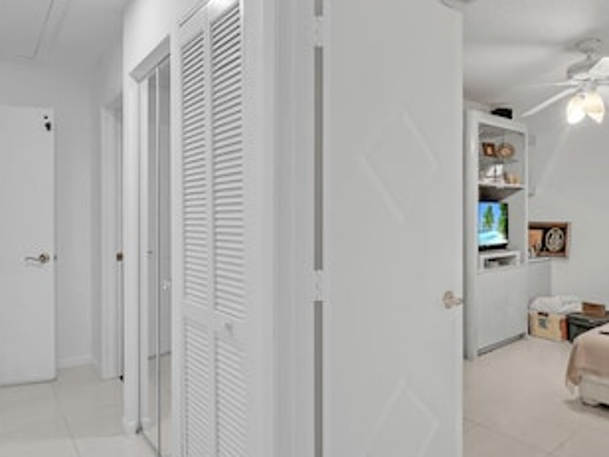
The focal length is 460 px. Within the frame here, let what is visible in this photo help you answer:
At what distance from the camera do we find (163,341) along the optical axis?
2.65 metres

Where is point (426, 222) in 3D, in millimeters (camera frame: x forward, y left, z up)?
(1650, -466, 24)

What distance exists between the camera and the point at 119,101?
370cm

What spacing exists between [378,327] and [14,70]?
156 inches

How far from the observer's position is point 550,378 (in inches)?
132

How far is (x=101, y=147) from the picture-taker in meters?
4.06

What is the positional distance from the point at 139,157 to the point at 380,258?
1837 mm

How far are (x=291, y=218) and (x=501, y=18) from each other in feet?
7.49

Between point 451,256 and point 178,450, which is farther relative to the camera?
point 178,450

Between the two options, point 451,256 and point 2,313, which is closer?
point 451,256

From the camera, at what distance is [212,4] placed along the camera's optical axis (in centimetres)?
183

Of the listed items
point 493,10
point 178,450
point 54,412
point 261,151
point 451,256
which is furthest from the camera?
point 54,412

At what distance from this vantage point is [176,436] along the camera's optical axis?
7.34 ft

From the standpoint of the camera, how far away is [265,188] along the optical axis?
1.43 m

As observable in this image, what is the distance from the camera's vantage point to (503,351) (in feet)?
13.5

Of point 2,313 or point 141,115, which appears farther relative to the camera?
point 2,313

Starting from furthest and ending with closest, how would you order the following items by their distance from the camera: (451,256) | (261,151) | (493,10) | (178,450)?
(493,10)
(178,450)
(451,256)
(261,151)

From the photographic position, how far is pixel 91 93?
173 inches

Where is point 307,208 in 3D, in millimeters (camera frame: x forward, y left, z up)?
(1416, -32, 63)

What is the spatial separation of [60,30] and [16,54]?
755 millimetres

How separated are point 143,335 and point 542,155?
14.2ft

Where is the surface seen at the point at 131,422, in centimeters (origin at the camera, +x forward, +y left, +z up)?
(303, 93, -111)

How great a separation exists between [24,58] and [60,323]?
214 centimetres
